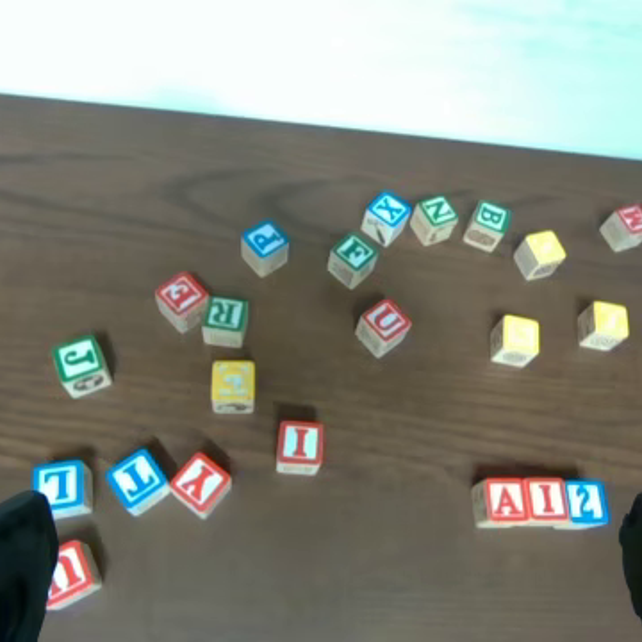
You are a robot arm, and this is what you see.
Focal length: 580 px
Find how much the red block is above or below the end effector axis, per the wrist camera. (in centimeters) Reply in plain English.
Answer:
Nudge it 22.0 centimeters down.
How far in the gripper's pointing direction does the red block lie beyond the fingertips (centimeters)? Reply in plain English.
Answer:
17.8 centimeters or so.
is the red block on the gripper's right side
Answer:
nope
